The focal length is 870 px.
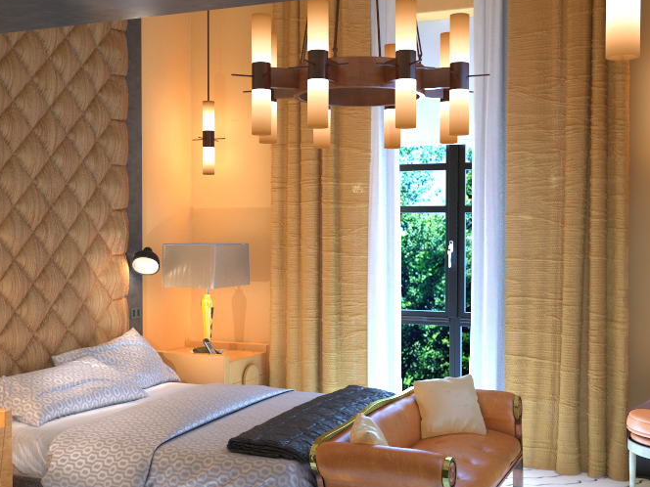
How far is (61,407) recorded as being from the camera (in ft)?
14.7

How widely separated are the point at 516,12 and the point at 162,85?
2.54 m

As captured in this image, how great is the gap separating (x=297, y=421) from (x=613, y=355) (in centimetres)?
222

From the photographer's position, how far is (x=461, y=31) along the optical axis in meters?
3.83

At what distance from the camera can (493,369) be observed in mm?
5571

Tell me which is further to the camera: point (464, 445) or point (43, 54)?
point (43, 54)

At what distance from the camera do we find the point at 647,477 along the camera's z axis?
5318 mm

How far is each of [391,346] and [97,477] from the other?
2.54m

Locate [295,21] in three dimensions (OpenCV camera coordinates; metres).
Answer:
(-0.21, -1.55, 6.06)

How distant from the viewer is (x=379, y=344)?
19.3ft

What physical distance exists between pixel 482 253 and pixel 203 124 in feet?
7.30

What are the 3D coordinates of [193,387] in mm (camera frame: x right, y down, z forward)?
(-767, 842, 5057)

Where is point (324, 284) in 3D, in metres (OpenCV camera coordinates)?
(0.00, 0.28, 5.98)

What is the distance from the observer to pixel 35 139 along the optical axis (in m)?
4.98

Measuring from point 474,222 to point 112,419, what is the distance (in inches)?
104

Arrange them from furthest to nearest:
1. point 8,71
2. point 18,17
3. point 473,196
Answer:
point 473,196, point 8,71, point 18,17

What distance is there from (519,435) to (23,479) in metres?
2.61

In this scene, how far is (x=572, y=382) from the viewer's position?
5.32 meters

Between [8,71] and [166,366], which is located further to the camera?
[166,366]

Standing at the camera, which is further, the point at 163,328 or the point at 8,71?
the point at 163,328

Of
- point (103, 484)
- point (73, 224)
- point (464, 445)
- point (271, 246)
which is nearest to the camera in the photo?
point (103, 484)

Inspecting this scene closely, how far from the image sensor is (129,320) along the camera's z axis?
585 centimetres

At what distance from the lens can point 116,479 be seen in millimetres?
3876
